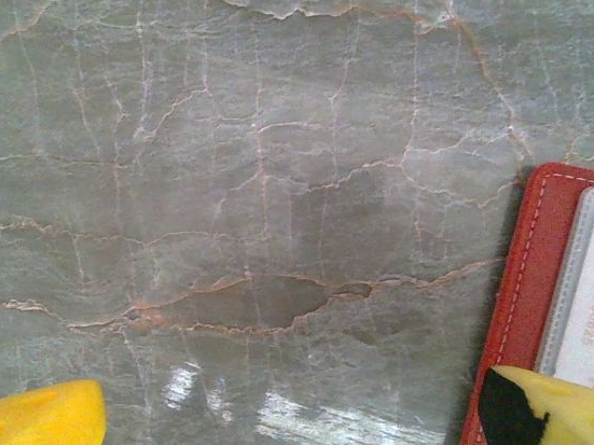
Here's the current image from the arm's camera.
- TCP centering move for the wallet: 0.071 m to the right and 0.033 m up
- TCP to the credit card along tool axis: 0.019 m
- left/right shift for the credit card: 0.078 m to the right
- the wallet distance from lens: 0.114 m
